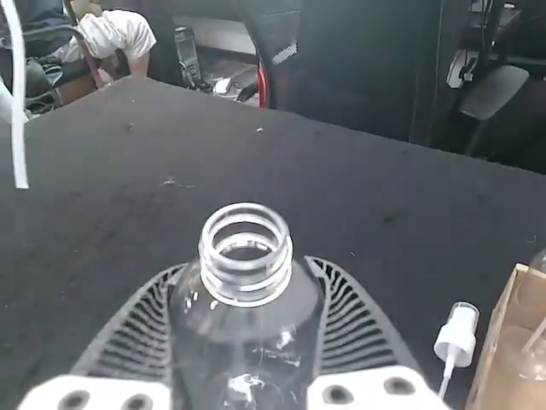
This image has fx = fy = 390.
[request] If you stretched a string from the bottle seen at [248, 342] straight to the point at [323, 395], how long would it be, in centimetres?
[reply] 2.8cm
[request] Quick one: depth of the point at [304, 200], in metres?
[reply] 0.384m
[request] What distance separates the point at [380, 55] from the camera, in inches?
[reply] 26.6in
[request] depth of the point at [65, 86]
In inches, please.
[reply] 45.5in
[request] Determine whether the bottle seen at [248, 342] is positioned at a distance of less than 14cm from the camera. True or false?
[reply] True
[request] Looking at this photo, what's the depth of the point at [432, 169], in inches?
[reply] 16.1in
